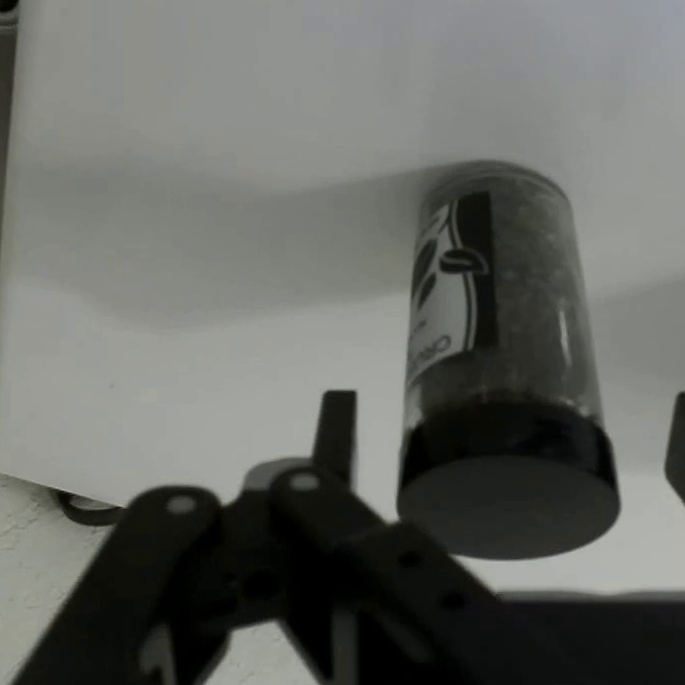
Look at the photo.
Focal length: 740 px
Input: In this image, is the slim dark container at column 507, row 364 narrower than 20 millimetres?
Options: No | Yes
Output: No
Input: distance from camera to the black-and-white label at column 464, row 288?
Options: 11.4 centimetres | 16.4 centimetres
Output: 16.4 centimetres
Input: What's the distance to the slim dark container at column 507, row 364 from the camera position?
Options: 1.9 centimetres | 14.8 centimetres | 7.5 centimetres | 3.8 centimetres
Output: 14.8 centimetres
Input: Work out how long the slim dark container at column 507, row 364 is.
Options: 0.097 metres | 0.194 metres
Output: 0.097 metres
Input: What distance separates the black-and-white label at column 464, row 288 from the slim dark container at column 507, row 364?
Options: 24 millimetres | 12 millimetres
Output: 24 millimetres
